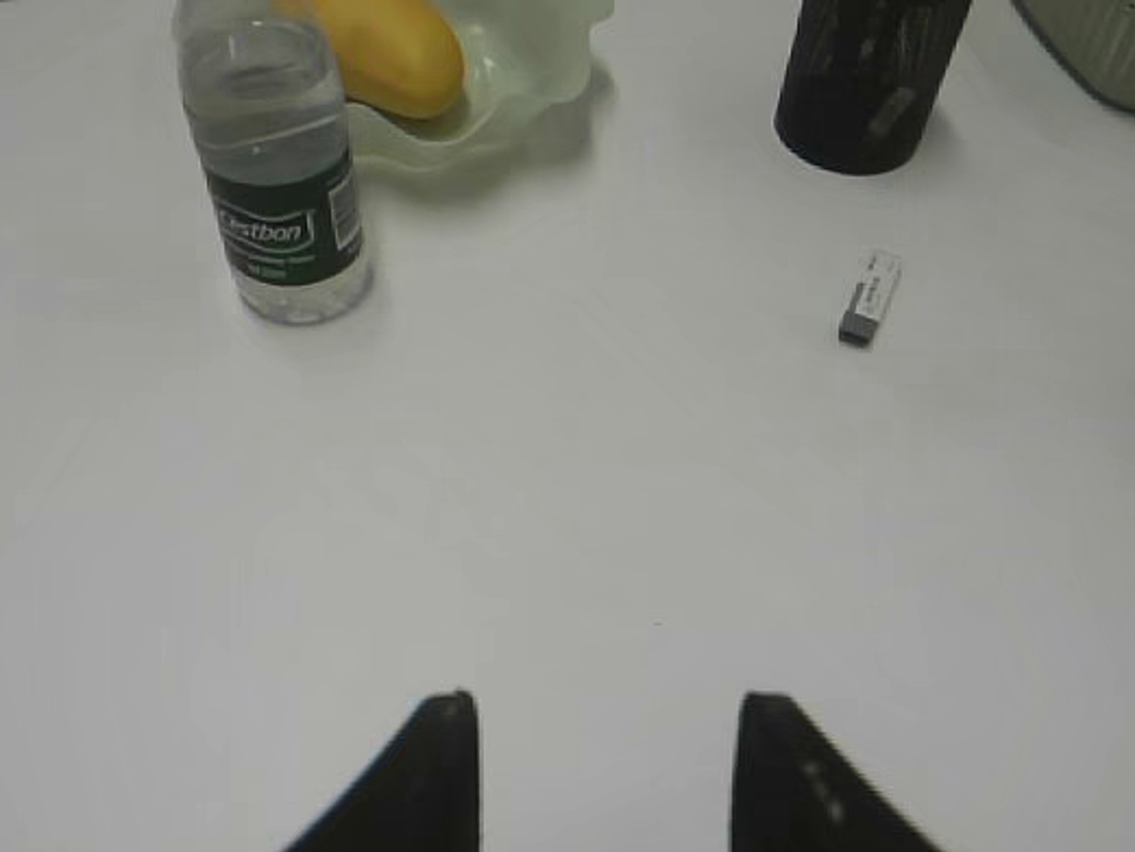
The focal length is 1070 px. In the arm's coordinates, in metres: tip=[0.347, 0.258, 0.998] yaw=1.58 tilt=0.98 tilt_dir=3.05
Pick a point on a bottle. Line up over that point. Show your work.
Bottle: pixel (258, 66)
Going straight down, the gripper lands: below the image
Gap right in the image ≈ -0.106 m
Gap up in the image ≈ 0.304 m
Image right, in the arm's axes = (cos(yaw), sin(yaw)) = (cos(1.58), sin(1.58)) = (-0.009, 1.000)
Image up, in the arm's axes = (-sin(yaw), cos(yaw)) = (-1.000, -0.009)
Move = gap right × image right + gap up × image up = -0.106 × (-0.009, 1.000) + 0.304 × (-1.000, -0.009) = (-0.303, -0.109) m
Target = tip + move = (0.347, 0.258) + (-0.303, -0.109) = (0.044, 0.149) m
Length of the move = √((-0.303)² + (-0.109)²) = 0.322 m
Already lined up (within 0.02 m)? 0.322 ≥ 0.02, so no
